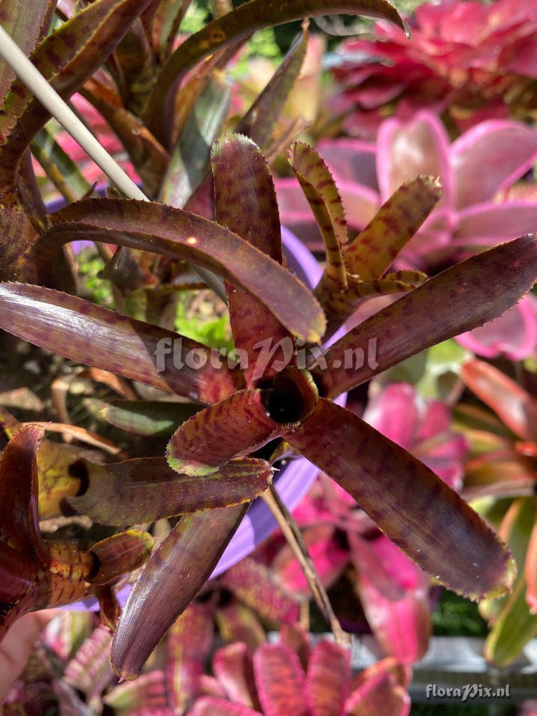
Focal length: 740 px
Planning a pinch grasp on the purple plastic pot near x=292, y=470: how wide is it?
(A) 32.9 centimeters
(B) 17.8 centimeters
B
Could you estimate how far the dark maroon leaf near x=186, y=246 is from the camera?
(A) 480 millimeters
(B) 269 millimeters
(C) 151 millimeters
B
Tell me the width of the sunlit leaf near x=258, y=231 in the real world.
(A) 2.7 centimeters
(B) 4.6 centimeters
A
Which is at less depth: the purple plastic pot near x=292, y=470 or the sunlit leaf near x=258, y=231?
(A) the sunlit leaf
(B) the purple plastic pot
A
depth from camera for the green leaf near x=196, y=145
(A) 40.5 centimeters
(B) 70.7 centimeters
A
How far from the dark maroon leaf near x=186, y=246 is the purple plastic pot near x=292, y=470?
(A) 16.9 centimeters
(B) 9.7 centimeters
A
